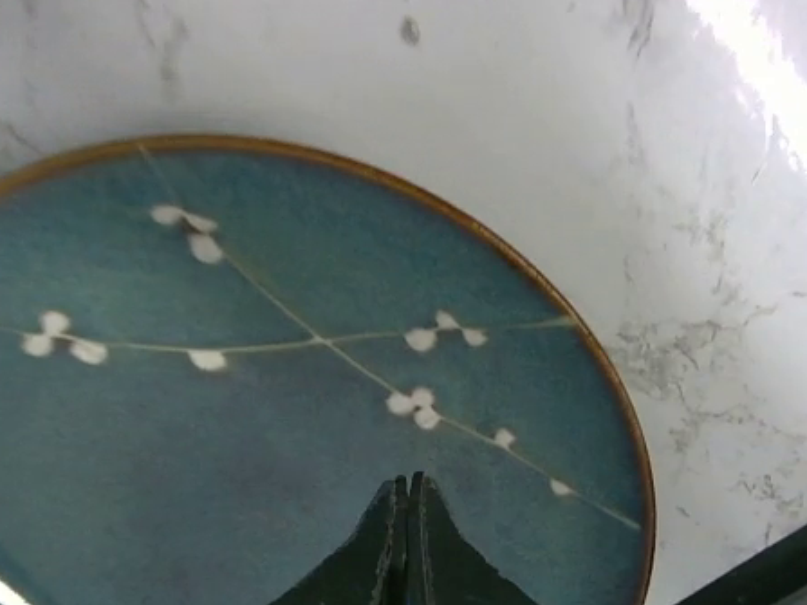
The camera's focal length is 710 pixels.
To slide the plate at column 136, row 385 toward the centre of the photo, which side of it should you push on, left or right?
left
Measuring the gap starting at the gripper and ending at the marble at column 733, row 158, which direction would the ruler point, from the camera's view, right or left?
right
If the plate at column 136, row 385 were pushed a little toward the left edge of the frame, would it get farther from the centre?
yes
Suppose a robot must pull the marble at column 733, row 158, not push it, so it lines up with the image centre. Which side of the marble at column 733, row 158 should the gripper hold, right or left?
left
